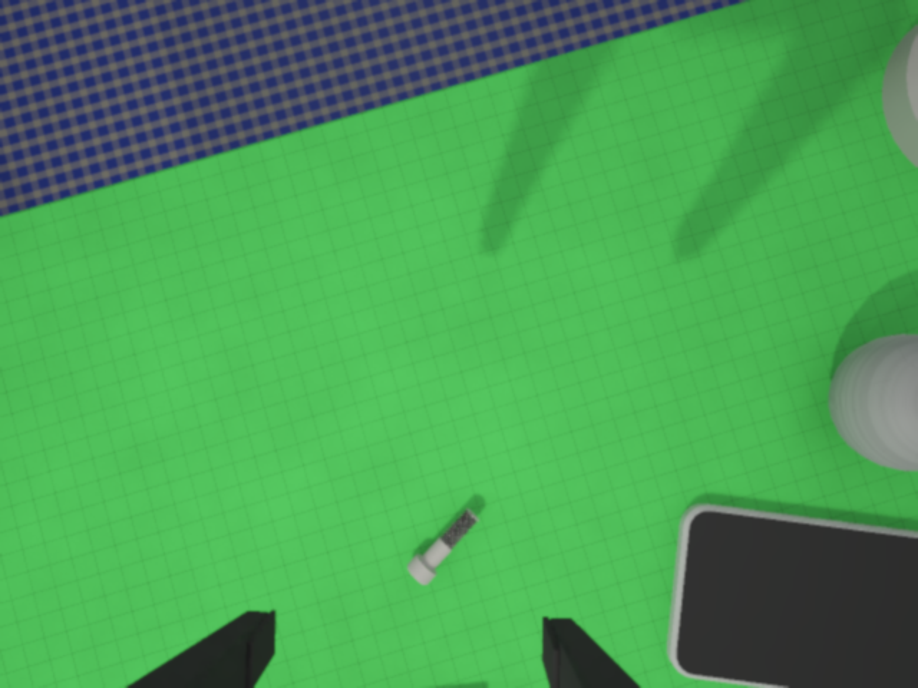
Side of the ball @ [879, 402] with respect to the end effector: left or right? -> right
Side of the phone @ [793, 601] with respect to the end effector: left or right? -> right
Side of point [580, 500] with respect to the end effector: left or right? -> right
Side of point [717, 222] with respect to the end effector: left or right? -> right
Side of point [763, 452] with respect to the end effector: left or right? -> right
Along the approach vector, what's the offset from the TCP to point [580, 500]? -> 14.2 centimetres
